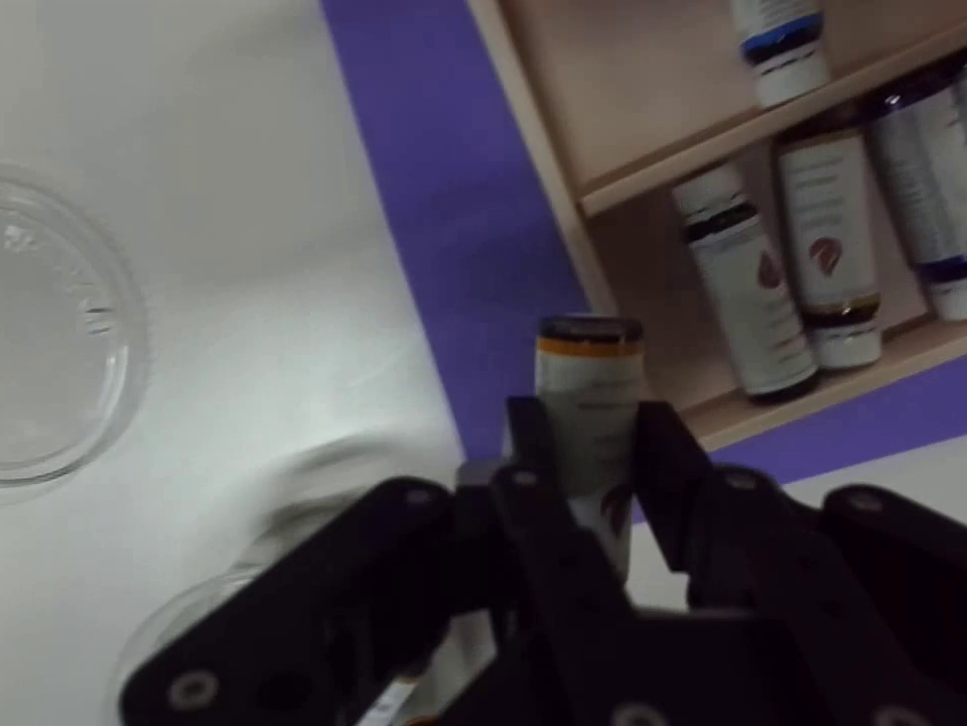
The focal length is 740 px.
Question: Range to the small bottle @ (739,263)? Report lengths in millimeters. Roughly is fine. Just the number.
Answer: 238

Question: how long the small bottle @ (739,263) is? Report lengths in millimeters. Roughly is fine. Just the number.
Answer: 79

